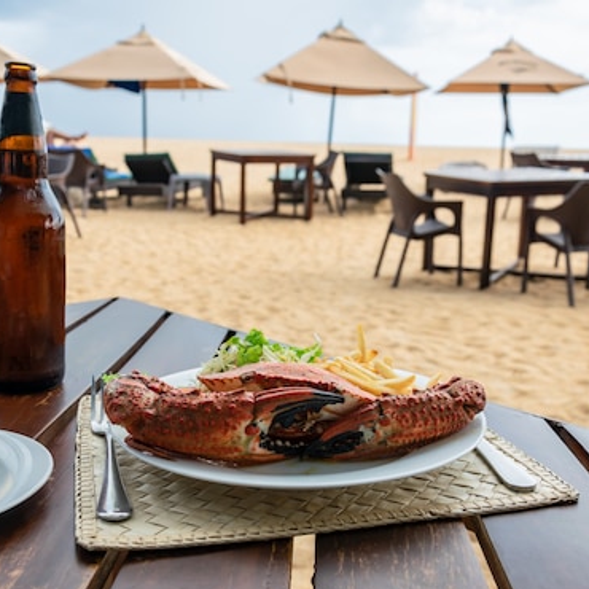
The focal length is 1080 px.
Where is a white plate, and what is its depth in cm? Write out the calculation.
Location: (315, 468)
Endpoints: (115, 436), (465, 452)
Size in the image = √((465 − 115)² + (452 − 436)²) = 350 px
Actual size ≈ 26.1 cm
Distance = focal length × actual size ÷ size in the image = 1080 × 26.1 ÷ 350 = 80.5 cm
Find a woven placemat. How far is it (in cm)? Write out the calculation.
Location: (285, 511)
Endpoints: (80, 507), (577, 492)
Size in the image = √((577 − 80)² + (507 − 492)²) = 497 px
Actual size ≈ 37.4 cm
Distance = focal length × actual size ÷ size in the image = 1080 × 37.4 ÷ 497 = 81.3 cm
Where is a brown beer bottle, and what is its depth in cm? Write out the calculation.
Location: (23, 253)
Endpoints: (19, 62), (23, 390)
Size in the image = √((23 − 19)² + (390 − 62)²) = 328 px
Actual size ≈ 30.0 cm
Distance = focal length × actual size ÷ size in the image = 1080 × 30.0 ÷ 328 = 98.8 cm
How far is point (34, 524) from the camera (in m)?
0.780
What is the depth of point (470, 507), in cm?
81.8
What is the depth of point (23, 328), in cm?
100.9
